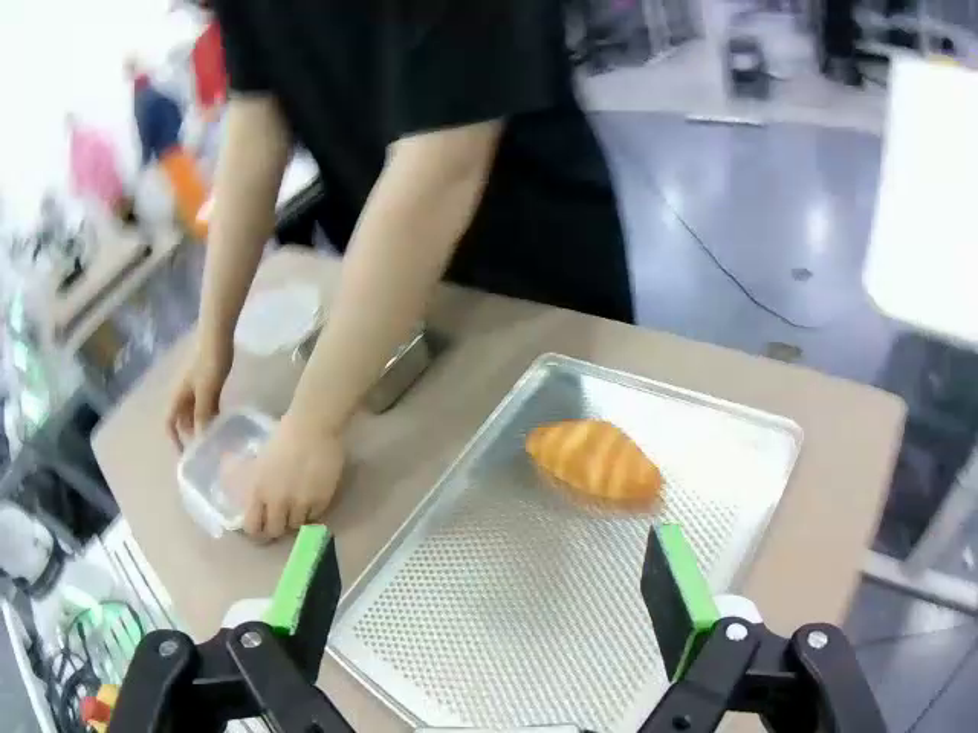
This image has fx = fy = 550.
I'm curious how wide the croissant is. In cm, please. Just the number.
6.6
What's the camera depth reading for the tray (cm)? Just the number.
44.8
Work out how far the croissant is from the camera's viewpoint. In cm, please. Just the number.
47.8
